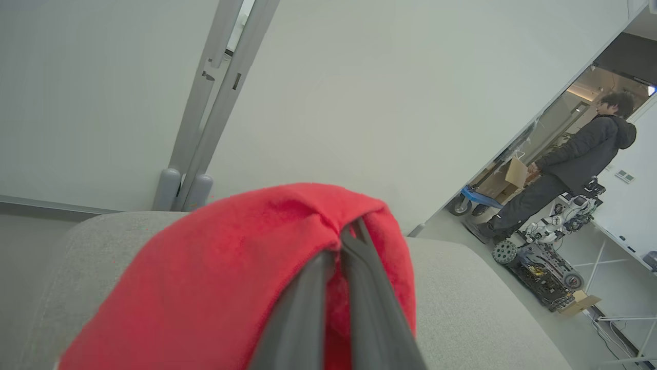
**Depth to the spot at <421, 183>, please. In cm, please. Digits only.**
96.1

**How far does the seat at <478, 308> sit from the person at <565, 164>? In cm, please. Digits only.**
218.6

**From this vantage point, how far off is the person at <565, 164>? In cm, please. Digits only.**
200.6

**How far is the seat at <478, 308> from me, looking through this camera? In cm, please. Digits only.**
58.2

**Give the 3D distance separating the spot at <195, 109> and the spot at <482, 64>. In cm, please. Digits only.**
74.3

